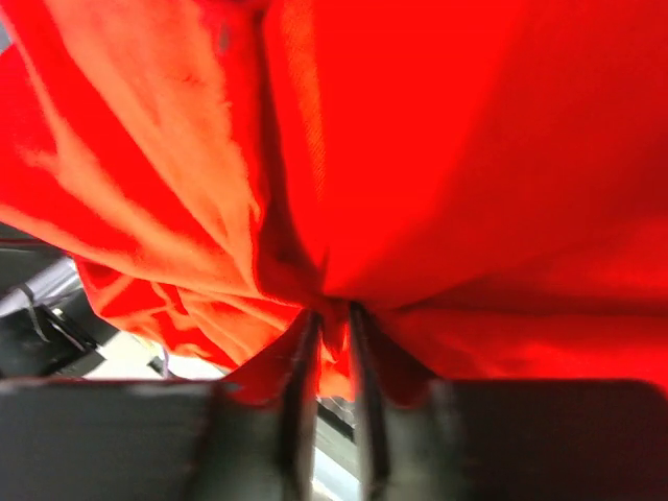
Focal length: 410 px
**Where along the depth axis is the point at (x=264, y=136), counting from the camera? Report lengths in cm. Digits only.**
11.6

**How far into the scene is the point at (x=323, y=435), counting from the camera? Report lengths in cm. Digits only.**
37.5

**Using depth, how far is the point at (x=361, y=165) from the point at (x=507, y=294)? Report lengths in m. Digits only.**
0.051

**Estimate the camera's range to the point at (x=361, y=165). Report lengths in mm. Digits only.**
106

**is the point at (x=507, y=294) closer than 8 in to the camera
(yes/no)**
Yes.

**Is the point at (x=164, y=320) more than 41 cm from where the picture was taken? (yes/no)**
No.

